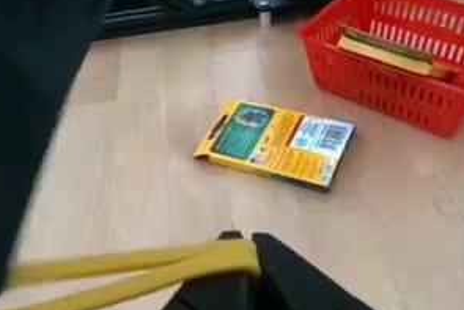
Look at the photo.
1. I need the length of the yellow printed packet @ <277, 142>. Use m.
approx. 0.110 m
2. Depth reading at the yellow printed packet @ <277, 142> in m?
approx. 0.404 m
